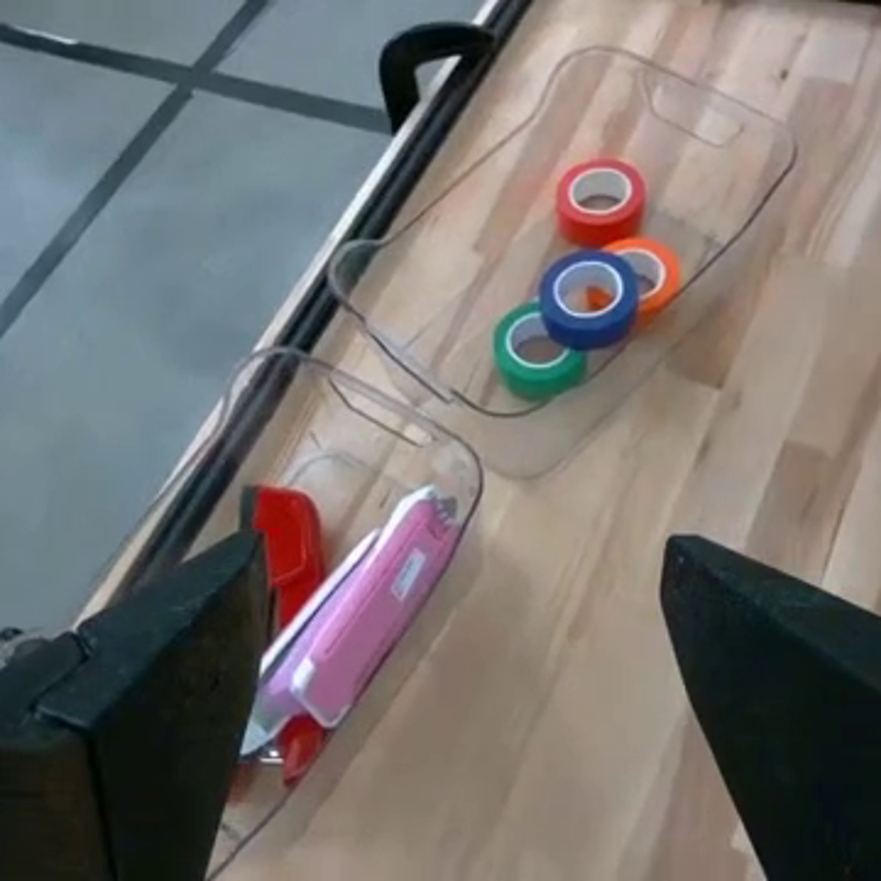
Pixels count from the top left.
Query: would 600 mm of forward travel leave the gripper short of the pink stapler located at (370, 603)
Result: No
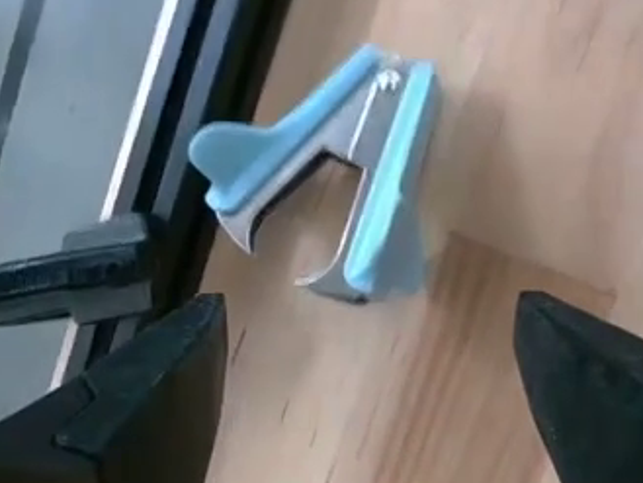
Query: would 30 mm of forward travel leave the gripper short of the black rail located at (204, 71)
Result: Yes
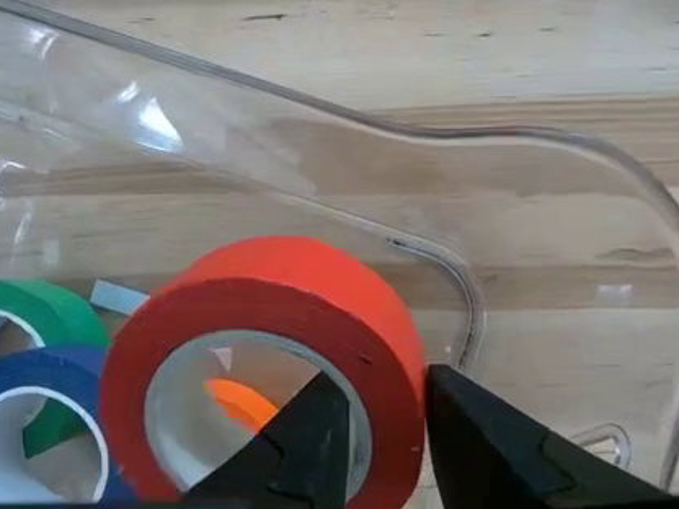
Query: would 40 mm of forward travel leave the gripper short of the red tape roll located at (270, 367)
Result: Yes
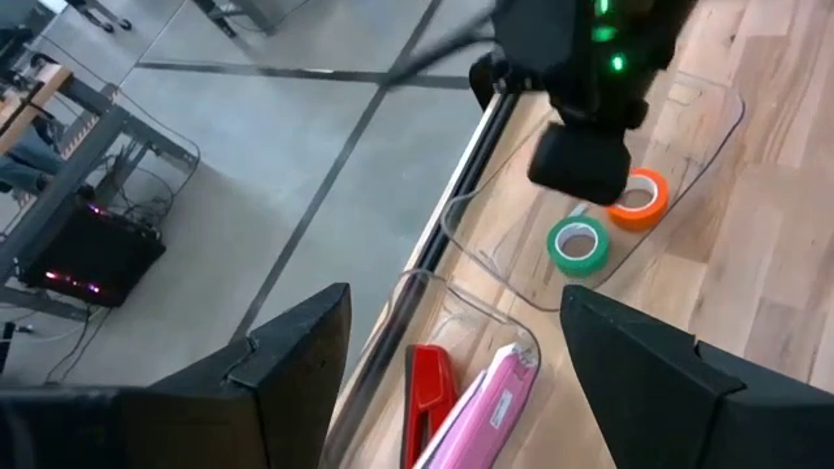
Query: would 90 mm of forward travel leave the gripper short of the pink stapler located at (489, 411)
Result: Yes
